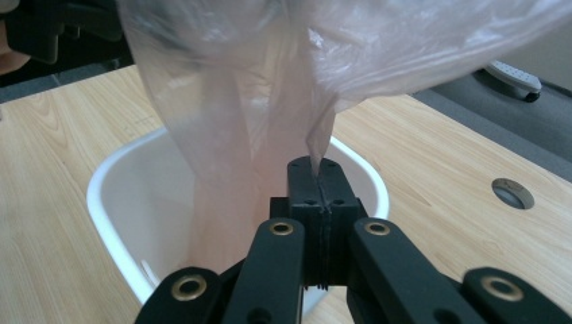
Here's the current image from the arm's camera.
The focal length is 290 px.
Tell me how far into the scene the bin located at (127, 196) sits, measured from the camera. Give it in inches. approximately 6.3 in
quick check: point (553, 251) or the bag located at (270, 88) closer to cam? the bag located at (270, 88)
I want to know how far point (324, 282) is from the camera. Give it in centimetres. approximately 8.3 cm
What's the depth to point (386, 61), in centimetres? approximately 10.0 cm
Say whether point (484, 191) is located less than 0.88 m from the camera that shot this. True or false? true
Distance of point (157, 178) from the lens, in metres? approximately 0.179 m
